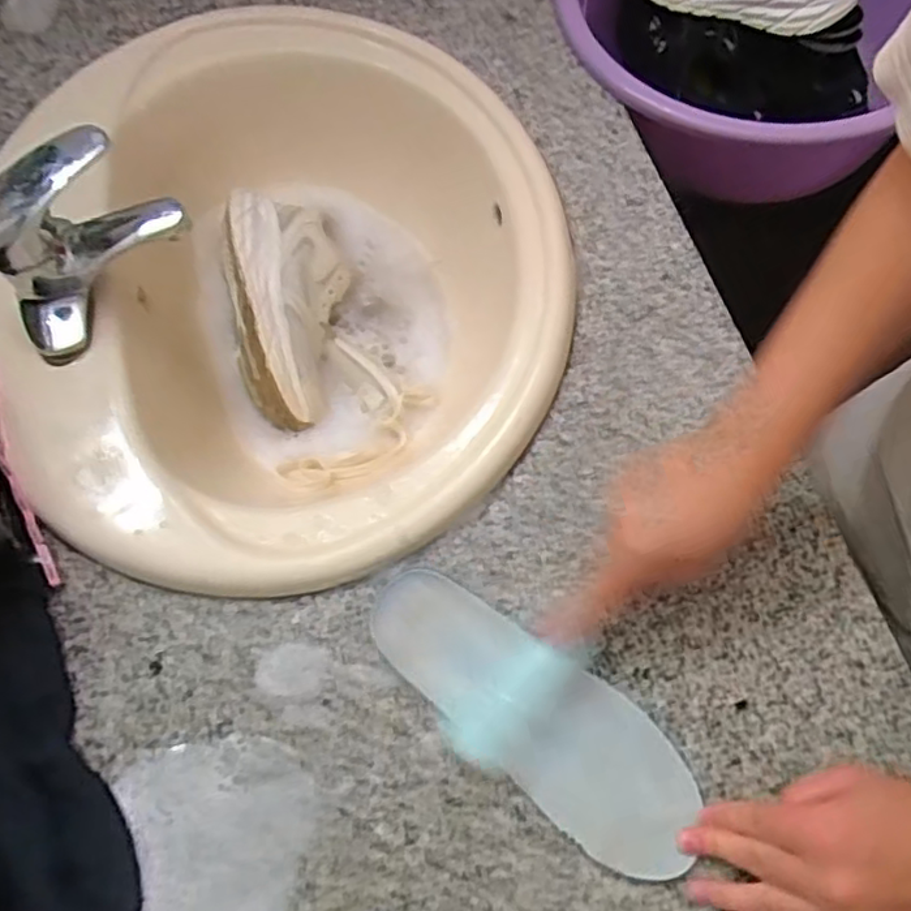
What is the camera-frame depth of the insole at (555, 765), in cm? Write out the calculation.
Edge pixels: (393, 578), (690, 864)
True size across the line of sight: about 25.5 cm
Apparent size = sqrt((690 - 393)^2 + (864 - 578)^2) = 412 px
Focal length: about 750 px
Depth = focal length * true size / apparent size = 750 * 25.5 / 412 = 46.4 cm
